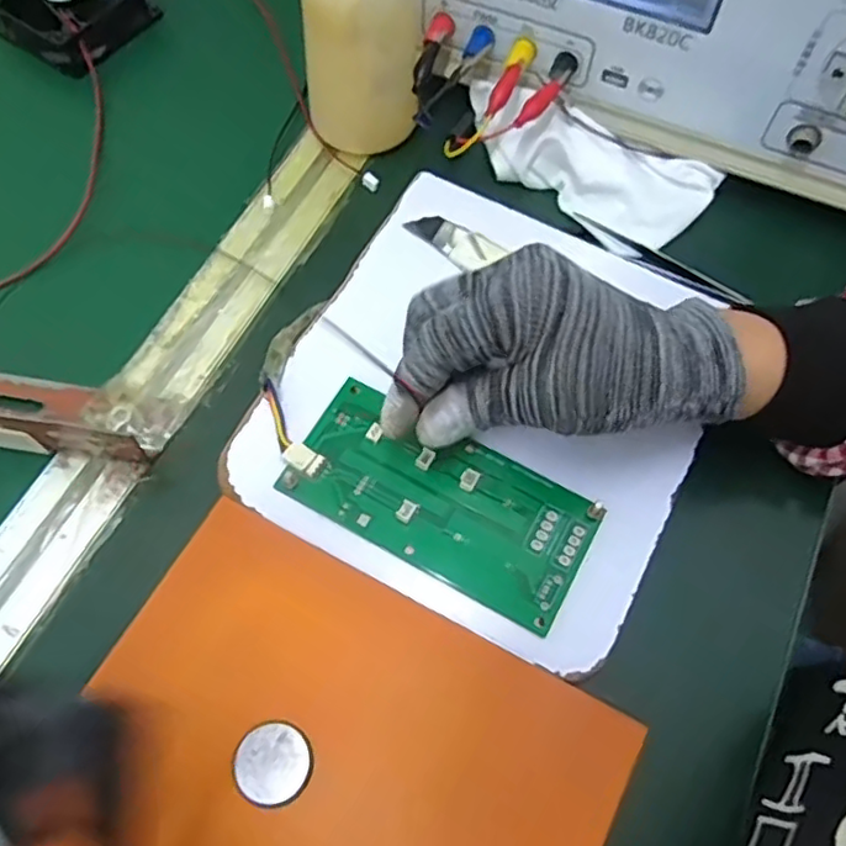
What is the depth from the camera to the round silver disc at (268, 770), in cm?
27.4
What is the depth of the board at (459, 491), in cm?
32.1
